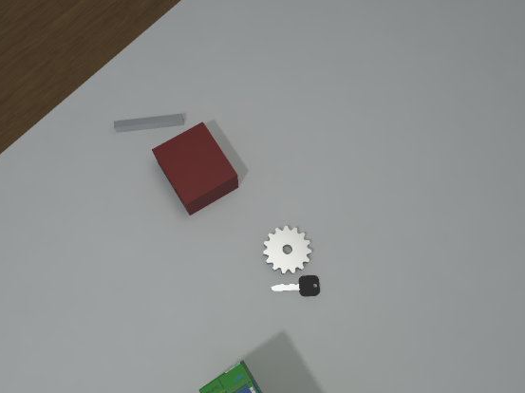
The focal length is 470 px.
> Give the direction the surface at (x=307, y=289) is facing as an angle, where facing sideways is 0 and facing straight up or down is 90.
~90 deg
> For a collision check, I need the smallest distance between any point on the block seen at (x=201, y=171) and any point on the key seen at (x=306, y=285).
~4.2 inches
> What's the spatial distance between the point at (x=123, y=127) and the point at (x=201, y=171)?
~4.4 inches
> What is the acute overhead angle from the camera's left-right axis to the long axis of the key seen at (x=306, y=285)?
~4 deg
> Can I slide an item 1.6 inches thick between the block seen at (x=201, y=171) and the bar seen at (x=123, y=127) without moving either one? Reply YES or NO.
NO
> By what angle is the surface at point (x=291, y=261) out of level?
~0 deg
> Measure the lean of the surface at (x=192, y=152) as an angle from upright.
~90 deg
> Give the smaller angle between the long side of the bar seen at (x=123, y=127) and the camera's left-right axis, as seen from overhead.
~8 deg
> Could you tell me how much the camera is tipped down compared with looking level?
~71 deg
